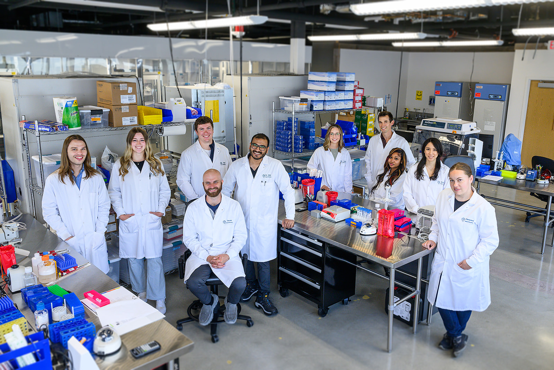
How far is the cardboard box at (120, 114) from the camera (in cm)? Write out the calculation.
Edges: (97, 106), (137, 107)
Real span ≈ 38.7 cm
Span in pixels = √((137 - 97)² + (107 - 106)²) = 40 px
Focal length ≈ 430 px
Depth = focal length × real span / span in pixels = 430 × 38.7 / 40 = 416.0 cm
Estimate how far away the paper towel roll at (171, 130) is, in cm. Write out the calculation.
Edges: (156, 131), (186, 129)
Real span ≈ 33.0 cm
Span in pixels = √((186 - 156)² + (131 - 129)²) = 30 px
Depth = focal length × real span / span in pixels = 430 × 33.0 / 30 = 473.0 cm
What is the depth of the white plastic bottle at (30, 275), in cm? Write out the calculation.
Edges: (28, 266), (30, 285)
Real span ≈ 12.7 cm
Span in pixels = √((30 - 28)² + (285 - 266)²) = 19 px
Depth = focal length × real span / span in pixels = 430 × 12.7 / 19 = 287.4 cm
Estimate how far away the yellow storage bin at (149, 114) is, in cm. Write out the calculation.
Edges: (137, 115), (162, 115)
Real span ≈ 24.7 cm
Span in pixels = 162 - 137 = 25 px
Depth = focal length × real span / span in pixels = 430 × 24.7 / 25 = 424.8 cm
